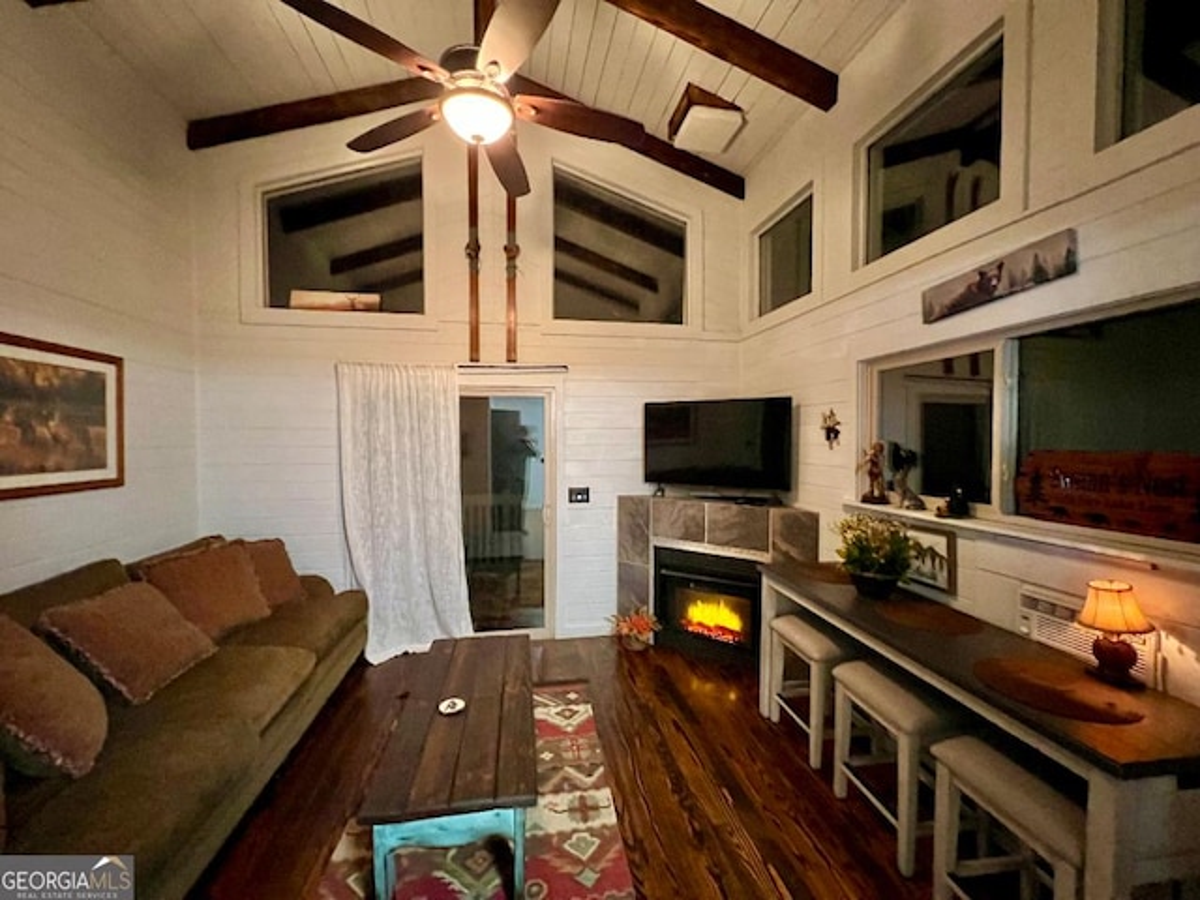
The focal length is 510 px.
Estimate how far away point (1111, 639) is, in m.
1.529
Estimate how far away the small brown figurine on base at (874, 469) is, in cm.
277.9
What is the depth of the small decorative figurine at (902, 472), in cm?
269.0
